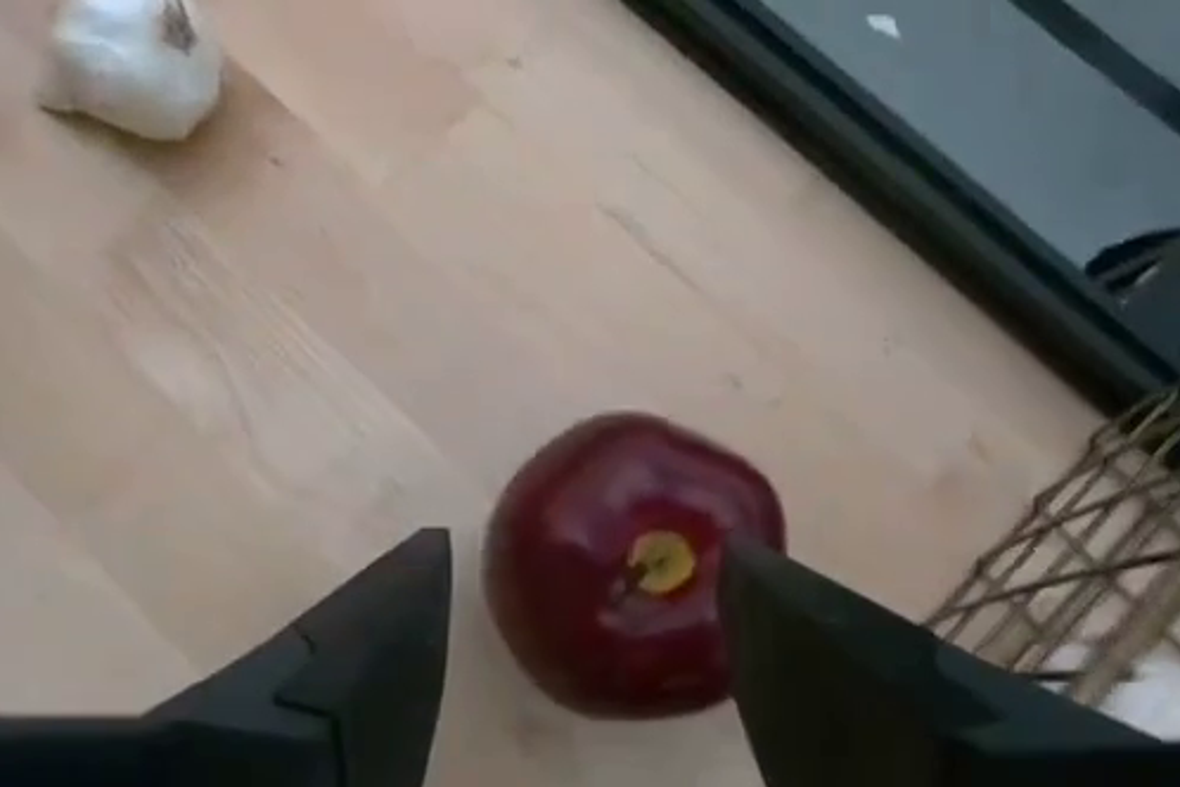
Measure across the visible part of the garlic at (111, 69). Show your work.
True size ≈ 4.9 cm
Endpoints: (46, 69), (221, 69)
Size in the image = 221 - 46 = 175 px
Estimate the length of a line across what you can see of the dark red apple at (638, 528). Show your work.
True size ≈ 6.7 cm
Endpoints: (569, 708), (678, 427)
Size in the image = √((678 - 569)² + (708 - 427)²) = 301 px
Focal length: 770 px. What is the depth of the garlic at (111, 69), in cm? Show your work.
Distance from the camera = focal length × true size / size in the image = 770 × 4.9 / 175 = 21.6 cm
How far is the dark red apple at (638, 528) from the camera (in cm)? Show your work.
Distance from the camera = focal length × true size / size in the image = 770 × 6.7 / 301 = 17.1 cm
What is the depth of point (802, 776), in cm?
8.2
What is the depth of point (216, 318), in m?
0.24
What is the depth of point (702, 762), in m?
0.22
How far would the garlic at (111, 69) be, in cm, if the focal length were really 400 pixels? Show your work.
Distance from the camera = focal length × true size / size in the image = 400 × 4.9 / 175 = 11.2 cm
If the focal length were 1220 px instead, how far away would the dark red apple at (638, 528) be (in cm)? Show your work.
Distance from the camera = focal length × true size / size in the image = 1220 × 6.7 / 301 = 27.2 cm
